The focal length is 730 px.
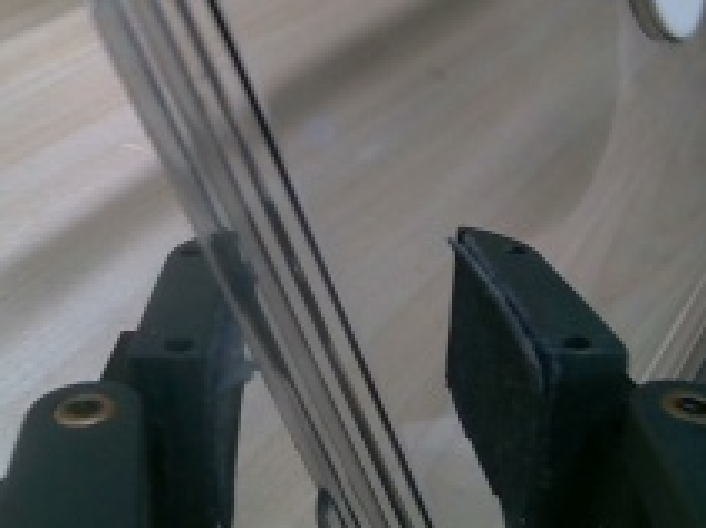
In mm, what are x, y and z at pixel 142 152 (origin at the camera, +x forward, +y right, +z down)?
(171, -51, -27)

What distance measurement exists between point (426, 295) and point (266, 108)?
0.214 feet

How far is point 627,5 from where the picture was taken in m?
0.29

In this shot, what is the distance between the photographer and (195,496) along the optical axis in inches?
2.97

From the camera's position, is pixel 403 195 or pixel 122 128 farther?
pixel 403 195

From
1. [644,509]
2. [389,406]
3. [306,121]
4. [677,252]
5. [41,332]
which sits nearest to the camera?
[644,509]

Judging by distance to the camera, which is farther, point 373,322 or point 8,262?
point 373,322

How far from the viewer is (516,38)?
25.4cm

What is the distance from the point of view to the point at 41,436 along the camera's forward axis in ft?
0.21

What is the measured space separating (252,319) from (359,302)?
86mm

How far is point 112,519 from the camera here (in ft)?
0.18

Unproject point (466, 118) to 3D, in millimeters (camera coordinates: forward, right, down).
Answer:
(223, 34, -44)

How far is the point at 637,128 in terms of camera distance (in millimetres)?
256

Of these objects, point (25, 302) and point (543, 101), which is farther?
point (543, 101)

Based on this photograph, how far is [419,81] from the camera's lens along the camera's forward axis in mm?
223

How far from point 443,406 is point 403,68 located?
0.349 ft

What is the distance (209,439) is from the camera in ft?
0.24

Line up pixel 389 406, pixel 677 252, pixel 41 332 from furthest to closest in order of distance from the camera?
pixel 677 252, pixel 389 406, pixel 41 332

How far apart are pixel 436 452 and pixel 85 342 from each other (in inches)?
3.14

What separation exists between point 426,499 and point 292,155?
9.0 cm

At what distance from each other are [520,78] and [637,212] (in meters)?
0.06

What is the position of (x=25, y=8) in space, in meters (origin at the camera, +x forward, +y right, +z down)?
(0.177, -0.084, -0.066)

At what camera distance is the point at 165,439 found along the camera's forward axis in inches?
2.91
